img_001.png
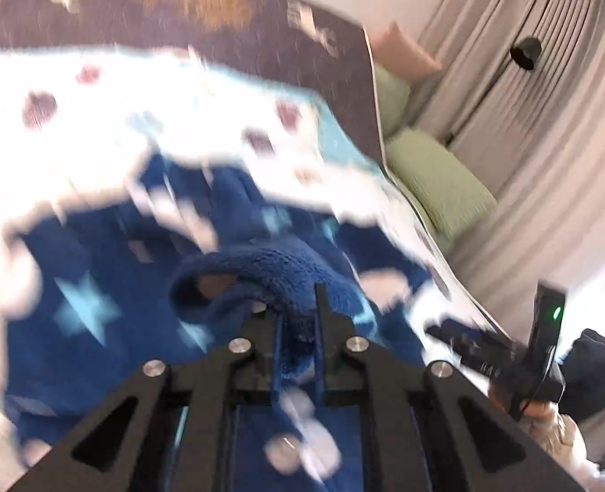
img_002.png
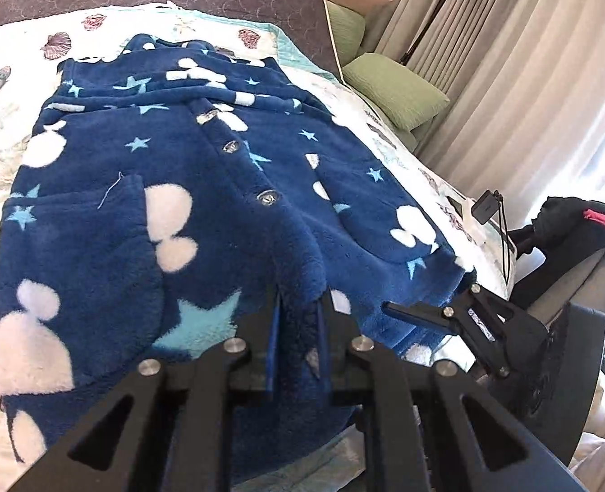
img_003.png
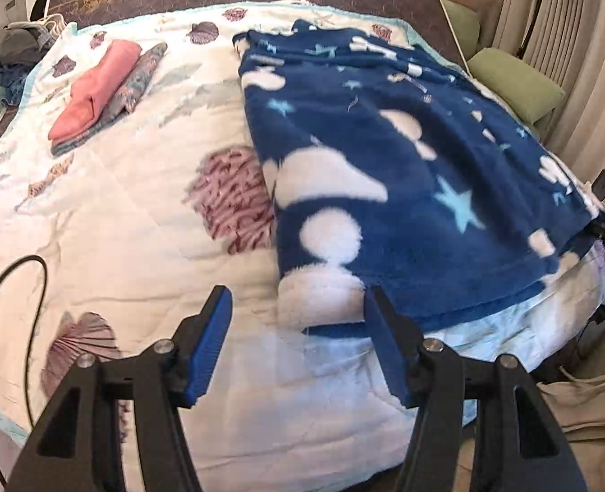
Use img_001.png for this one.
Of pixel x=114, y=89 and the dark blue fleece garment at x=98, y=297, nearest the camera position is the dark blue fleece garment at x=98, y=297.
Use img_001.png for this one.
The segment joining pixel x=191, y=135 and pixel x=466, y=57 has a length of 52.2 in.
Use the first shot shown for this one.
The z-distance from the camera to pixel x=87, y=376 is 5.6 in.
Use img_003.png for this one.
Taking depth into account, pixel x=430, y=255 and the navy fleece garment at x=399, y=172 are 2.3 in apart.
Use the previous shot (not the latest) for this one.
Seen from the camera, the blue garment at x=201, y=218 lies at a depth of 6.9 in.
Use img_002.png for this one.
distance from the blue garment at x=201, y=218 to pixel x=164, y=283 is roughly 2.2 in
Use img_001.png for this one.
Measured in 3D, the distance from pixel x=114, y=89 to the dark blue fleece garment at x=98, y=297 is 20.4 in.
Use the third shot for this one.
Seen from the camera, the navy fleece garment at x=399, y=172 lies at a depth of 6.4 in.
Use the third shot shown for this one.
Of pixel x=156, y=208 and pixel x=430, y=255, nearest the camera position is pixel x=430, y=255.
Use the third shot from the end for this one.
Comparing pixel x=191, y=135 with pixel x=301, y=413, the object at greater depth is pixel x=191, y=135.
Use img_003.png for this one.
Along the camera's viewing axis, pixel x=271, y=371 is 4.8 in out.
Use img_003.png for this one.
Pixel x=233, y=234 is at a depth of 6.3 in.
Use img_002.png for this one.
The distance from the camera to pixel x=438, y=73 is 41.0 in.
